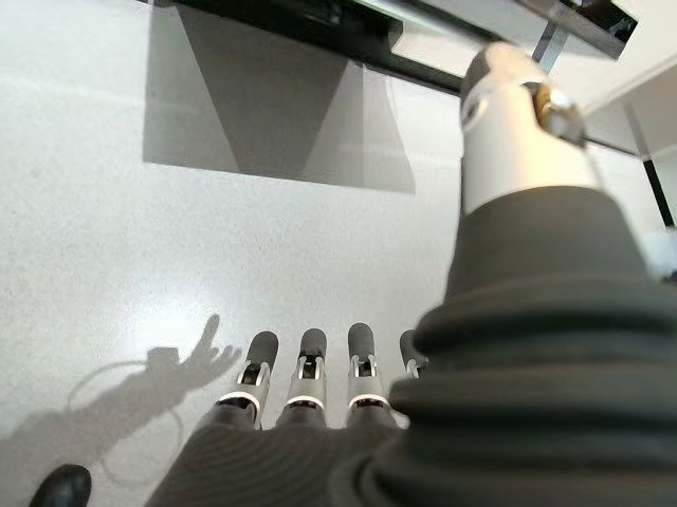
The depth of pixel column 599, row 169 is 1.30 m.
